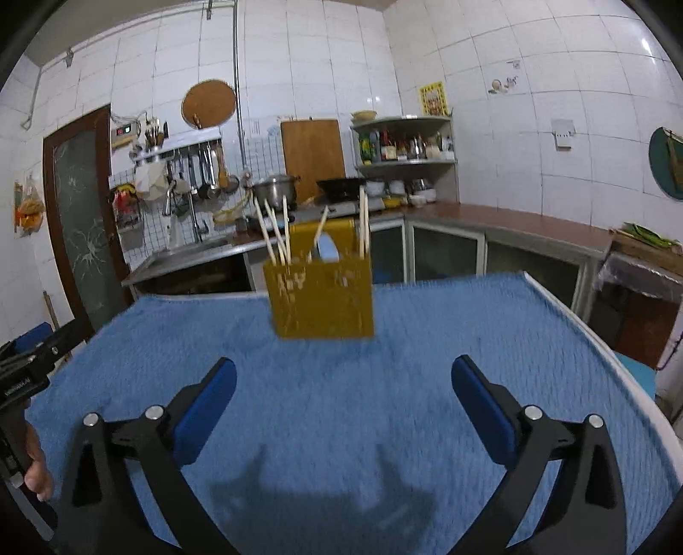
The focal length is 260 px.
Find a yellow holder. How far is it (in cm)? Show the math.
Position in the image: (319, 299)
Opposite edges: (266, 282), (371, 277)
Apparent span = √((371 − 266)² + (282 − 277)²) = 105 px
Actual span ≈ 14.9 cm
Depth = focal length × actual span / apparent span = 260 × 14.9 / 105 = 36.9 cm
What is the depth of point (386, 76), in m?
1.725
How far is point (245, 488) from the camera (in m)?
0.172
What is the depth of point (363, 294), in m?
0.361
